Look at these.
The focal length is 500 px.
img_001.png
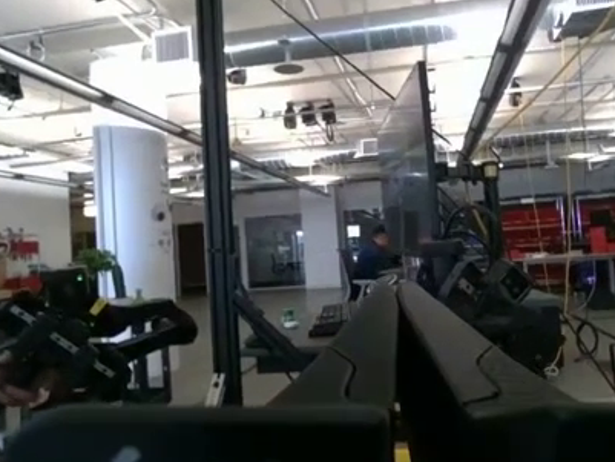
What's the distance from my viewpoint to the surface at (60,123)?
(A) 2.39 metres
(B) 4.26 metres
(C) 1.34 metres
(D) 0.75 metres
(B)
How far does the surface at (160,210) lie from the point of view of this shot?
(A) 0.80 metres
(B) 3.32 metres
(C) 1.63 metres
(B)
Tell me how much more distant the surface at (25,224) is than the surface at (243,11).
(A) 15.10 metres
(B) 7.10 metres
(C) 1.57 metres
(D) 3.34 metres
(C)
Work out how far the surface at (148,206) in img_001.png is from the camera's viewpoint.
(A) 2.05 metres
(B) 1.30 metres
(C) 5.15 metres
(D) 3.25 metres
(D)
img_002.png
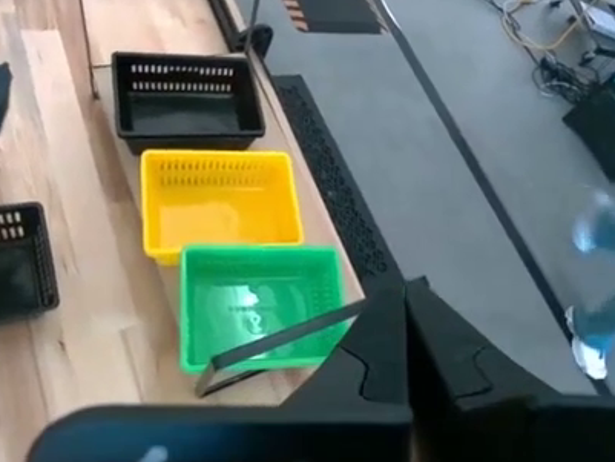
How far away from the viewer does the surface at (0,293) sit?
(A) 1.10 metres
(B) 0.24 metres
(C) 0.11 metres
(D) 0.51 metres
(D)
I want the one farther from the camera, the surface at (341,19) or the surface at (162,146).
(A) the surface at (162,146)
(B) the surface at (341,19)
(B)
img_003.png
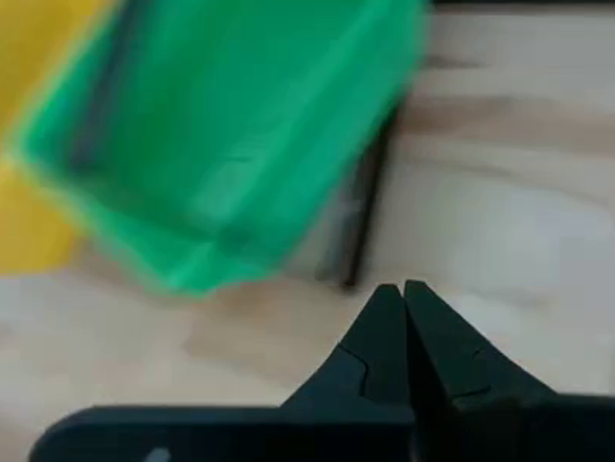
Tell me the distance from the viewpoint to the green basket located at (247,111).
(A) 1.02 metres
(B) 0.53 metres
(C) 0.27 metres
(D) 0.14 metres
(C)
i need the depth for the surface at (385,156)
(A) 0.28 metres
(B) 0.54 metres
(A)
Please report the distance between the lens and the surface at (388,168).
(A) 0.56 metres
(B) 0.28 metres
(B)
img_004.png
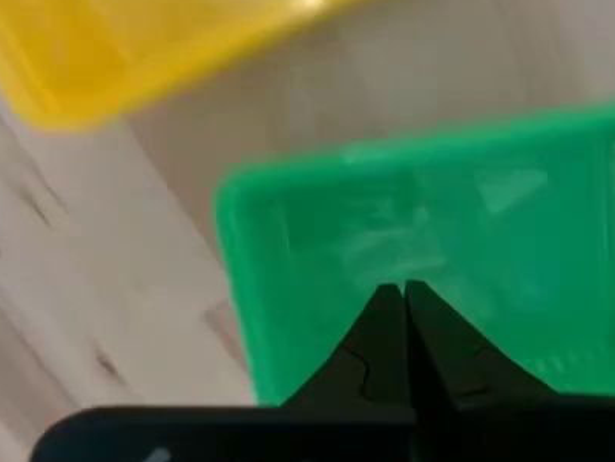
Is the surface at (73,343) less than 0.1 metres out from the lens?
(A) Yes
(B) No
(B)
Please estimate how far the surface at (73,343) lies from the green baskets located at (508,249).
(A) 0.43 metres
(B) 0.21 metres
(B)
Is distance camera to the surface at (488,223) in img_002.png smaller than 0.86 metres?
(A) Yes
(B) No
(B)
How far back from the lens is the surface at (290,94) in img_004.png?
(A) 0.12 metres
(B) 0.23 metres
(B)
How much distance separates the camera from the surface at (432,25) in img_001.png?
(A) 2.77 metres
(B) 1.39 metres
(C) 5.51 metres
(A)
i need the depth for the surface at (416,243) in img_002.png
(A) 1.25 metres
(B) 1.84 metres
(B)
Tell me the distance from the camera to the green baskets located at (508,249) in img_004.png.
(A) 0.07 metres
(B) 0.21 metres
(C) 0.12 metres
(B)
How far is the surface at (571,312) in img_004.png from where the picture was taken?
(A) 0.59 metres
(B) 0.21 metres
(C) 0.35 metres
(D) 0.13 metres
(B)
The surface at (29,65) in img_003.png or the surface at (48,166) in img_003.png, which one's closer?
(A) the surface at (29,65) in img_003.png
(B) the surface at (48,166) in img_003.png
(B)
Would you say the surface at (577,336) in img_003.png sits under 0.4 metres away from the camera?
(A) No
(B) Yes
(B)
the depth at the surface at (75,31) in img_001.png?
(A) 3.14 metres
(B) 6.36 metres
(A)
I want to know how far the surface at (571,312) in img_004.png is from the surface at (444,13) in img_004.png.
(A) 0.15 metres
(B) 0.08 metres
(A)
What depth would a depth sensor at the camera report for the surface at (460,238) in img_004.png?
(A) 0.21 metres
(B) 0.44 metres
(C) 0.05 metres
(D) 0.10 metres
(A)
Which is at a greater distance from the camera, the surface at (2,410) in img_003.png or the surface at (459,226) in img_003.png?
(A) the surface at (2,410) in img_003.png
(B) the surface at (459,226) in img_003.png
(A)
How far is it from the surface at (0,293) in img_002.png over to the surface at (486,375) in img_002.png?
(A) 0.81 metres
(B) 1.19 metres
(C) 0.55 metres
(C)
